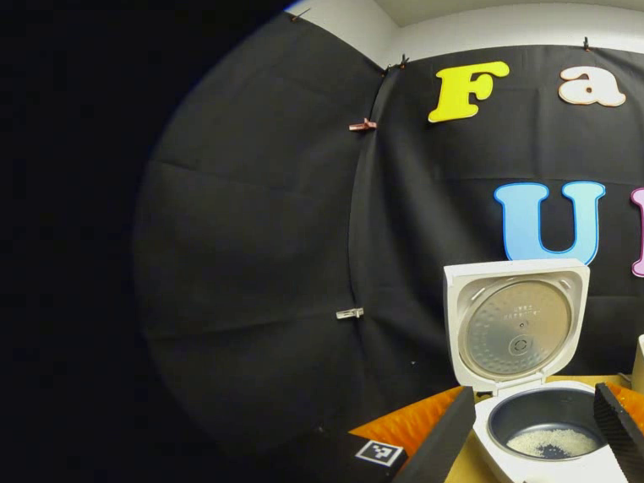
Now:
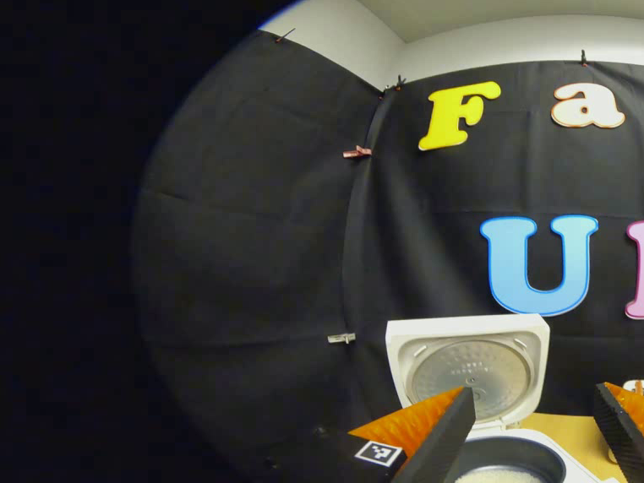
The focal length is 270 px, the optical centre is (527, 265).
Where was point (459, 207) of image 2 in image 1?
[471, 174]
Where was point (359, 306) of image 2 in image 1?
[367, 279]
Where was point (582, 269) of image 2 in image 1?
[592, 230]
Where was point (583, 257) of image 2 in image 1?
[593, 219]
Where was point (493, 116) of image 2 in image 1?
[503, 93]
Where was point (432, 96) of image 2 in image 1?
[440, 73]
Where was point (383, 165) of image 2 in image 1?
[390, 138]
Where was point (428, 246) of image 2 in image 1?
[440, 214]
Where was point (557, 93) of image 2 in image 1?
[563, 74]
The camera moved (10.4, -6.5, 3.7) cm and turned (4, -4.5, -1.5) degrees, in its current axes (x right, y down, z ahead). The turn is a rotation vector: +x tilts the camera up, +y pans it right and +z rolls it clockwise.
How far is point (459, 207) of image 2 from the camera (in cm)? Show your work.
Same point in image 1: (471, 174)
Lens distortion: too large to triangulate
Estimated depth ~ 77.4 cm
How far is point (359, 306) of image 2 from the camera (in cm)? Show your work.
Same point in image 1: (367, 279)
Lens distortion: too large to triangulate
Estimated depth ~ 80.2 cm
